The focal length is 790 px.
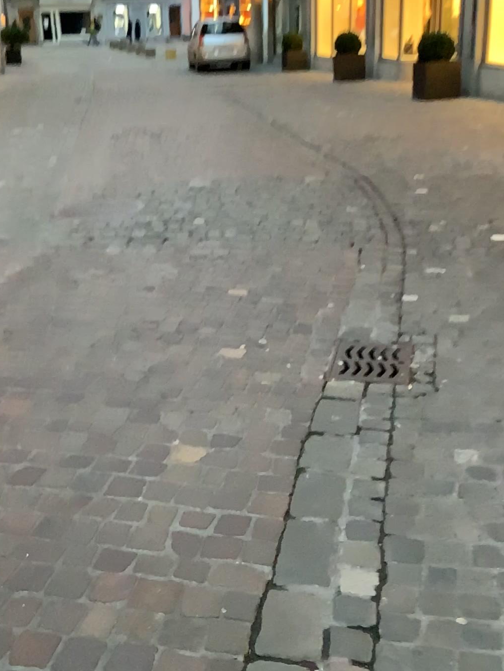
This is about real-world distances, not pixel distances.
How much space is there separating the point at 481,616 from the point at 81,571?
97cm

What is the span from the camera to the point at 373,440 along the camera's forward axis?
8.71 feet

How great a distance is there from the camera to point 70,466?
250 centimetres

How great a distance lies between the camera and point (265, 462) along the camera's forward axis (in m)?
2.51

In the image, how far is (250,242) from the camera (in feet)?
15.6

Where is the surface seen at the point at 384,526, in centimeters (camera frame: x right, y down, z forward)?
(36, 52, 220)

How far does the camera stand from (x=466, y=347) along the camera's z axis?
3378 millimetres

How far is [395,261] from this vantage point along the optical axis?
4.47 meters

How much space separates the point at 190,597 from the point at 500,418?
4.40 ft

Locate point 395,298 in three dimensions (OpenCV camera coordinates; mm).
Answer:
(723, -185, 3987)

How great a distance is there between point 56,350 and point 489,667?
7.37 ft

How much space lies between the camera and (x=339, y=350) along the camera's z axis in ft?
11.1

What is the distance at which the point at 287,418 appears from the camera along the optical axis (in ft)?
9.18

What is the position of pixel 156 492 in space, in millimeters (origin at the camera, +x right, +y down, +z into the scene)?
(-281, 463, 2356)

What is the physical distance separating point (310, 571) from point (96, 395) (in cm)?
124

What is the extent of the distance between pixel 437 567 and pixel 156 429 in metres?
1.09

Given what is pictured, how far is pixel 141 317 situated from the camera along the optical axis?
148 inches
